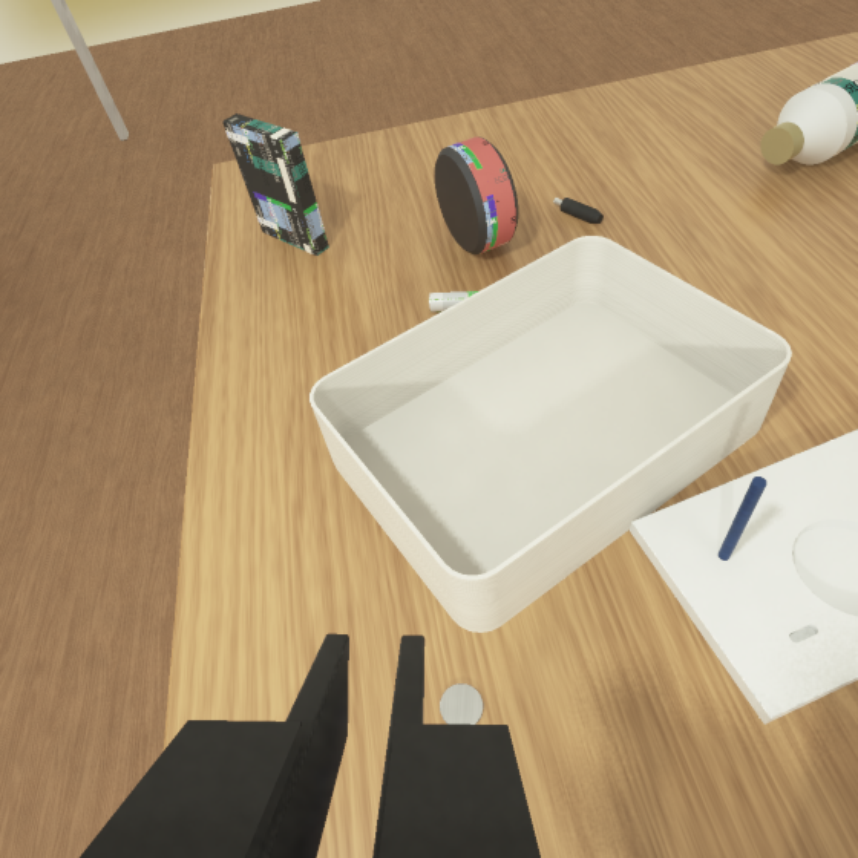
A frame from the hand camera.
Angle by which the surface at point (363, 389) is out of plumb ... 0°
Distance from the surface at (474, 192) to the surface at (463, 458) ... 20.8 cm
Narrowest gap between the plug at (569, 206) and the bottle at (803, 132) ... 14.9 cm
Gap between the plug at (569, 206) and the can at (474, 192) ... 6.2 cm
